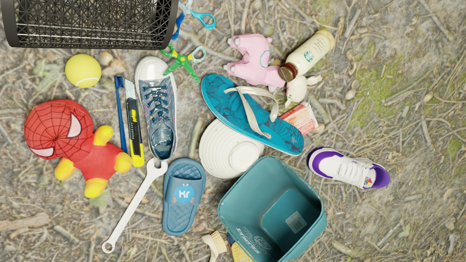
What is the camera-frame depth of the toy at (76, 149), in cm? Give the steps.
Edge pixels: (31, 109), (105, 187)
Physical span parallel to the image plane ≈ 21.9 cm
Span in pixels = √((105 - 31)² + (187 - 109)²) = 108 px
Focal length ≈ 330 px
Distance = focal length × physical span / span in pixels = 330 × 21.9 / 108 = 66.9 cm
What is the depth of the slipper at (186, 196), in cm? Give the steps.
Edge pixels: (184, 157), (181, 235)
Physical span parallel to the image plane ≈ 18.9 cm
Span in pixels = √((184 - 181)² + (235 - 157)²) = 78 px
Distance = focal length × physical span / span in pixels = 330 × 18.9 / 78 = 80.0 cm
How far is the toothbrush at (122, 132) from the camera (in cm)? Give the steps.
Edge pixels: (118, 76), (126, 153)
Physical span parallel to the image plane ≈ 16.9 cm
Span in pixels = √((126 - 118)² + (153 - 76)²) = 77 px
Distance = focal length × physical span / span in pixels = 330 × 16.9 / 77 = 72.4 cm
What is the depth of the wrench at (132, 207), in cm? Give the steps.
Edge pixels: (164, 161), (103, 251)
Physical span parallel to the image plane ≈ 26.1 cm
Span in pixels = √((164 - 103)² + (251 - 161)²) = 109 px
Distance = focal length × physical span / span in pixels = 330 × 26.1 / 109 = 79.0 cm
